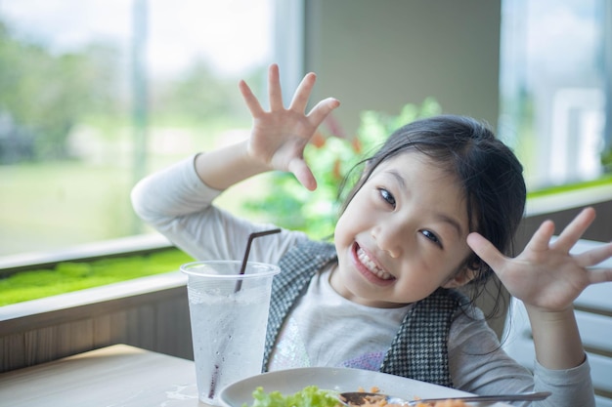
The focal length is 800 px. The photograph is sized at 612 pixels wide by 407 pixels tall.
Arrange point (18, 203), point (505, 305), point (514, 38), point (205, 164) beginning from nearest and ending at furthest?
1. point (205, 164)
2. point (505, 305)
3. point (18, 203)
4. point (514, 38)

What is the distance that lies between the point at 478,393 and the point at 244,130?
2.51 m

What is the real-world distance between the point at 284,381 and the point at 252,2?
263 cm

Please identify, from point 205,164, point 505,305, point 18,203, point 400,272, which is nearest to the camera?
point 400,272

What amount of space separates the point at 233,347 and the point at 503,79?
15.4ft

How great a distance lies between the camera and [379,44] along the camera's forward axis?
371 cm

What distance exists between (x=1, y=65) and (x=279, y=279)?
5.52ft

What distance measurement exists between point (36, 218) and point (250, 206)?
2.56ft

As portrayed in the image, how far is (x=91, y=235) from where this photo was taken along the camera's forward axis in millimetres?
3102

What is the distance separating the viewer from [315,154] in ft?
8.89

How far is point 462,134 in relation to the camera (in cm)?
137

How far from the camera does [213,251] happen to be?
1.60 metres

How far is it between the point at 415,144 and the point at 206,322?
49cm

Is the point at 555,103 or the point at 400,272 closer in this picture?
the point at 400,272

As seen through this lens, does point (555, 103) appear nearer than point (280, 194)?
No

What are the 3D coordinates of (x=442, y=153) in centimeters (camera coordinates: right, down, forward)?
(23, -8, 131)

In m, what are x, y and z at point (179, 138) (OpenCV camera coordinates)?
(-0.54, -0.28, 3.38)

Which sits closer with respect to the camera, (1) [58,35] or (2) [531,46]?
(1) [58,35]

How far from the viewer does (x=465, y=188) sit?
128 cm

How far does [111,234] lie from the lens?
3.14 meters

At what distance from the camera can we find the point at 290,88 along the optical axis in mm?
3498

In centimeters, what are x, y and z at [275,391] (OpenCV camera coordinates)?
(-4, 24, 102)

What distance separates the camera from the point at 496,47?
14.8 ft
